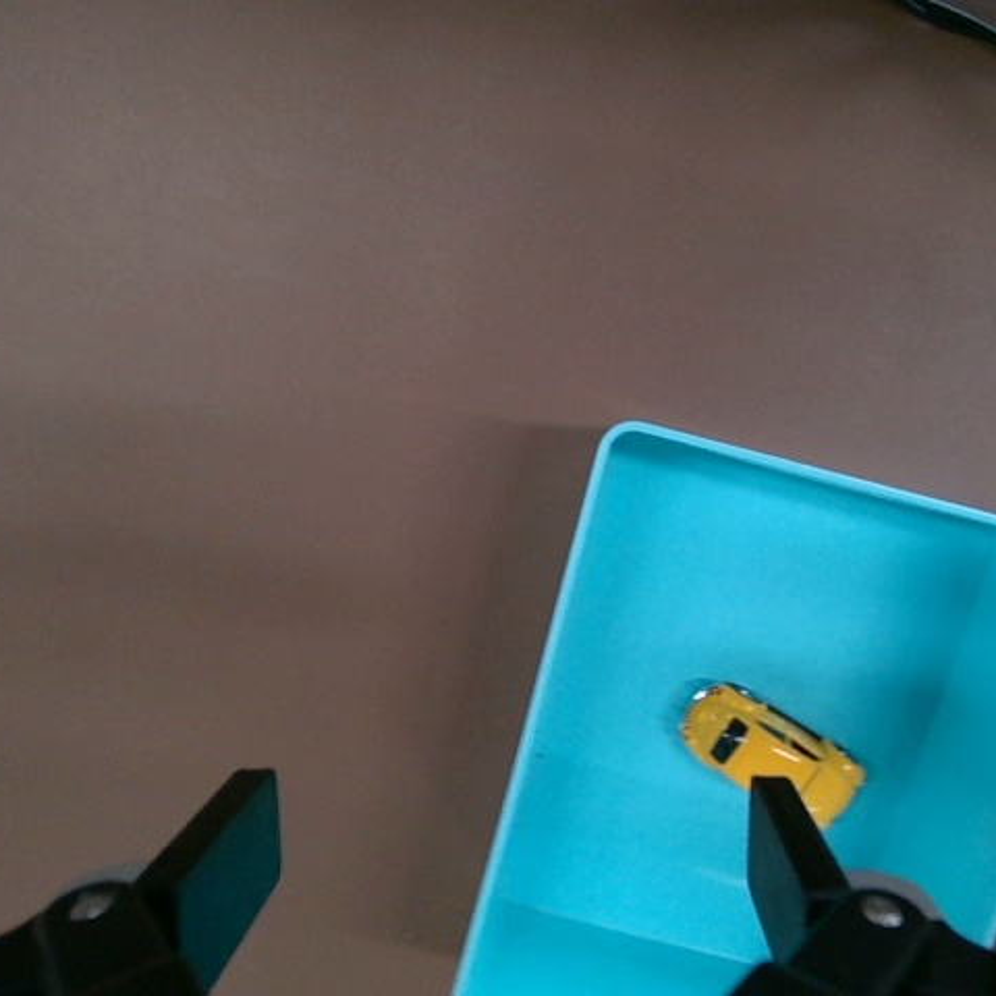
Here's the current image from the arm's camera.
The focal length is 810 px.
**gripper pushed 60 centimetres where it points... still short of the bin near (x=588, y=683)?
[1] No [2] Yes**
1

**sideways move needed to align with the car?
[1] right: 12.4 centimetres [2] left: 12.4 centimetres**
1

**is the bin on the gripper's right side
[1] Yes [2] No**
1

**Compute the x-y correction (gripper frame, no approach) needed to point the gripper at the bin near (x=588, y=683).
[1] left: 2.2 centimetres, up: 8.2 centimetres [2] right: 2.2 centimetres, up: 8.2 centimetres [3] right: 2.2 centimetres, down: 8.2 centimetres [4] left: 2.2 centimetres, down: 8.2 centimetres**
3

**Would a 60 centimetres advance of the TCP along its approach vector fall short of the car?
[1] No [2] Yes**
1

